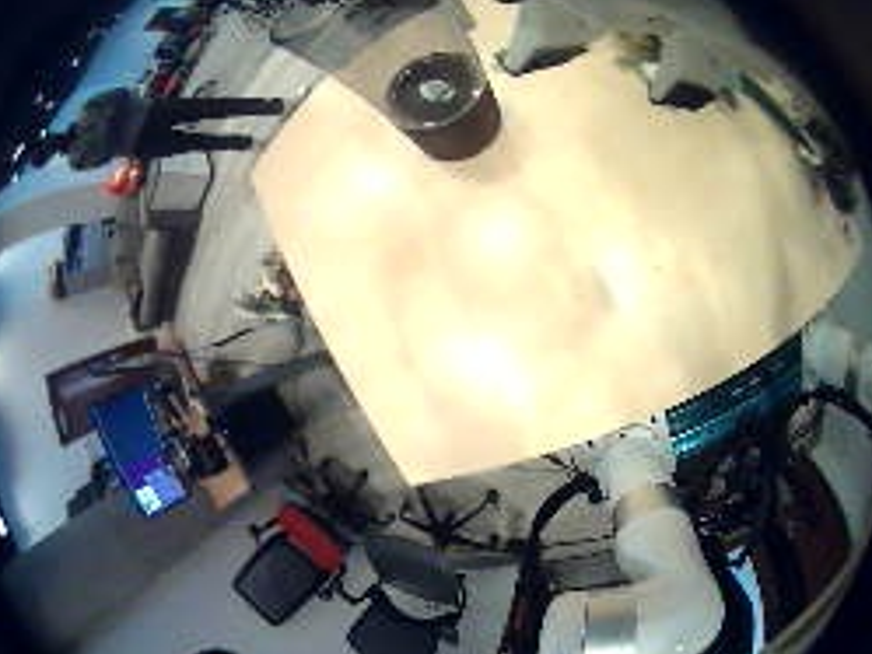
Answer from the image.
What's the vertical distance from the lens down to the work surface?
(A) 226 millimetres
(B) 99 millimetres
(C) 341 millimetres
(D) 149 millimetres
(C)
